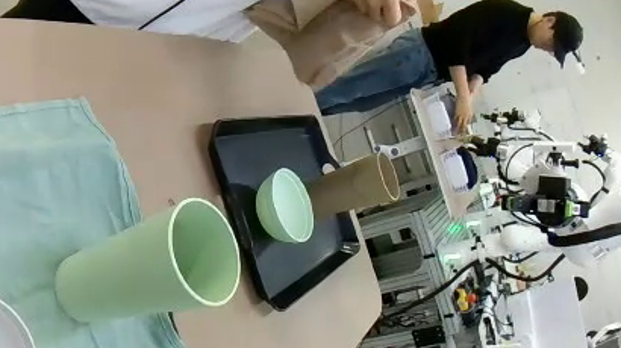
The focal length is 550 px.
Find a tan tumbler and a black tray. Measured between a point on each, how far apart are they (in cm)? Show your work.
Tan tumbler: at (368, 183), depth ~ 88.2 cm
Black tray: at (247, 147), depth ~ 86.5 cm
Difference in the image plane ~ 20.4 cm
Depth difference = 88.2 - 86.5 = 1.7 cm
Total distance = sqrt(difference in the image plane**2 + depth difference**2) = sqrt(20.4**2 + 1.7**2) = 20.5 cm
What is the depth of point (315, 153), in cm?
108.2
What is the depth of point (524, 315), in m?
2.533
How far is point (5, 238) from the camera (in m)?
0.450
